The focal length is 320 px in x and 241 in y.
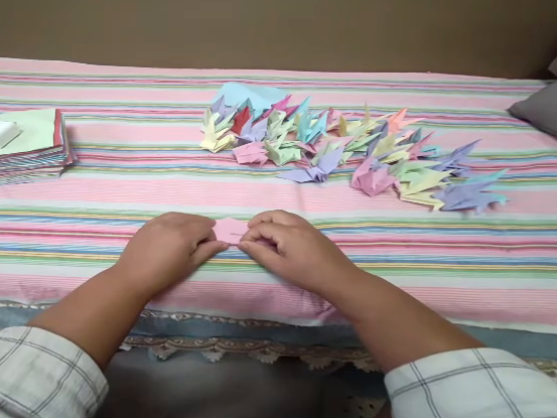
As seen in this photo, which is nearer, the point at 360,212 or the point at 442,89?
the point at 360,212

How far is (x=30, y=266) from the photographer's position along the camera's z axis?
1.014 ft

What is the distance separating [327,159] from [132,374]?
0.63 m

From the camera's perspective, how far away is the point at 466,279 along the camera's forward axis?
16.69 inches

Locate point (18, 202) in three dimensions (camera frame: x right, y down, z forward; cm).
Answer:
(-32.4, -0.4, 34.4)

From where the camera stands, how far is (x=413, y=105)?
70.6 cm

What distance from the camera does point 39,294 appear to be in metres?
0.33

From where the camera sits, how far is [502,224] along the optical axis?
48.9 centimetres

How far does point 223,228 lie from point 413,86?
661 mm

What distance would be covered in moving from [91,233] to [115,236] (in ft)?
0.10

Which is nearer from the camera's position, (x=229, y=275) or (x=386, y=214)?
(x=229, y=275)

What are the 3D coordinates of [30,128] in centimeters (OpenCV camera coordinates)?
(-34.0, -14.3, 36.5)

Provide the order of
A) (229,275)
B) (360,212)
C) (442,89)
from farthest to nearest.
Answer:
(442,89) → (360,212) → (229,275)

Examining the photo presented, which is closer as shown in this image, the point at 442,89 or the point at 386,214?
the point at 386,214

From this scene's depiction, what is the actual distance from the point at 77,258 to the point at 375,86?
739mm

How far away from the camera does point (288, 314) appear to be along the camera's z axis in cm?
39.3

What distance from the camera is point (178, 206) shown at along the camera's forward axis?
0.39 metres

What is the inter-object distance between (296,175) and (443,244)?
194 millimetres

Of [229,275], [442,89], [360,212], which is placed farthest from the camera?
[442,89]

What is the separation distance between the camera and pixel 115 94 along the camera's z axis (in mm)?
535

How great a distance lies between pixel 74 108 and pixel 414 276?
594 millimetres

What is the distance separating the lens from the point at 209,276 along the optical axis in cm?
35.6

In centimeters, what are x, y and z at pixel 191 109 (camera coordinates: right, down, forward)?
(-15.8, -24.7, 56.4)
